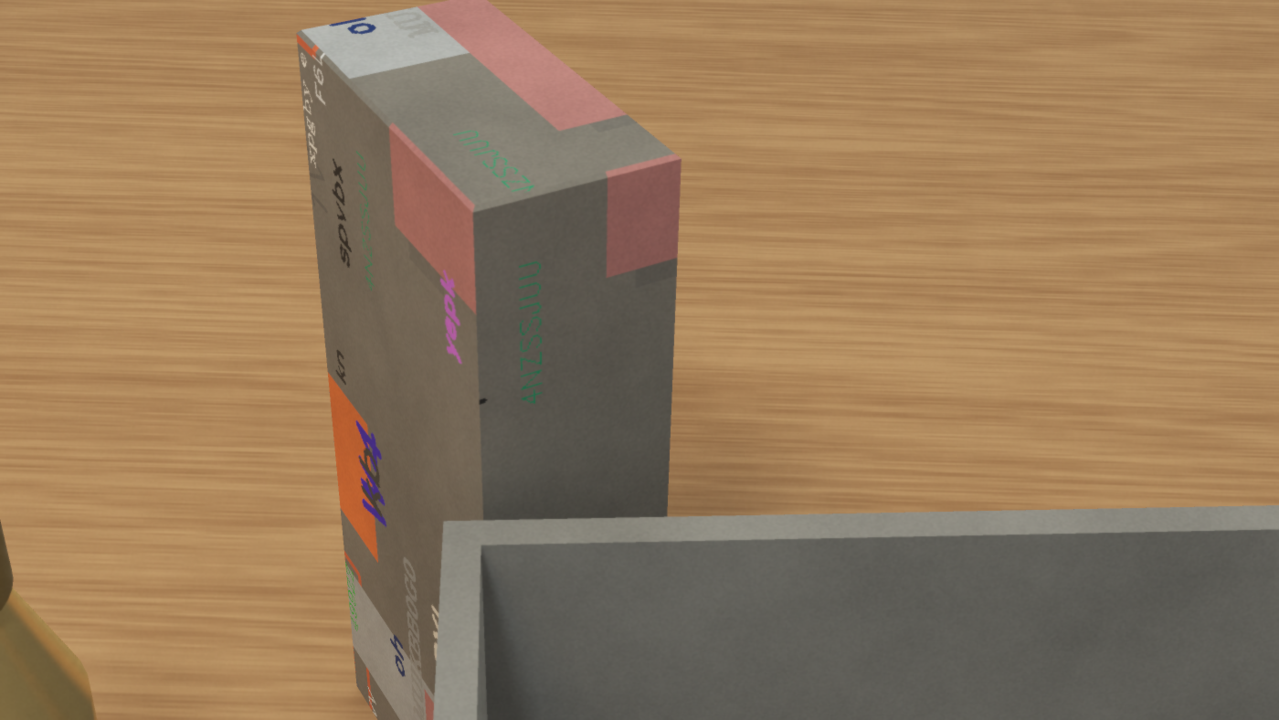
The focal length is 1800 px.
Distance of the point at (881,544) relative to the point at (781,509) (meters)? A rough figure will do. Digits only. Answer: 0.19
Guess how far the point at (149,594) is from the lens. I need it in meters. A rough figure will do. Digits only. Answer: 0.49
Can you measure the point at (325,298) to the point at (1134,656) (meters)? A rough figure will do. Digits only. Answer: 0.18
